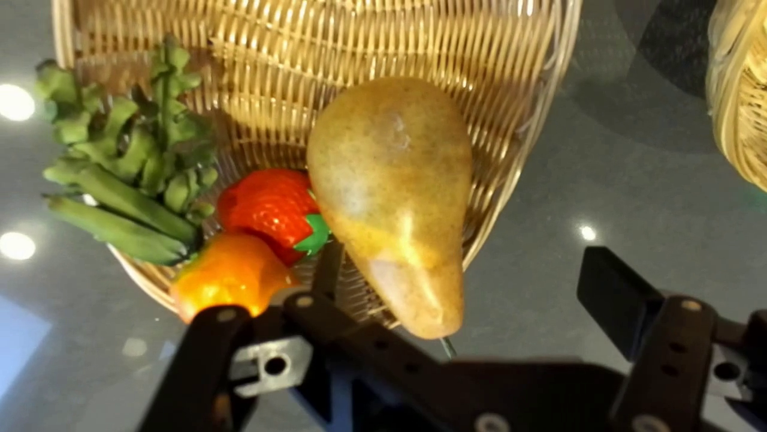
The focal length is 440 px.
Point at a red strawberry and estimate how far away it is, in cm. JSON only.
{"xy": [267, 204], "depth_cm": 17.6}
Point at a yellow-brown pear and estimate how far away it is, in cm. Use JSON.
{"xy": [390, 144], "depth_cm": 14.4}
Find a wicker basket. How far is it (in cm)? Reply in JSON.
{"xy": [280, 50], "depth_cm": 18.5}
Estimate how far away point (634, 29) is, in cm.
20.8
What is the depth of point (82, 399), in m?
0.281
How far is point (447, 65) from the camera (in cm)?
19.5
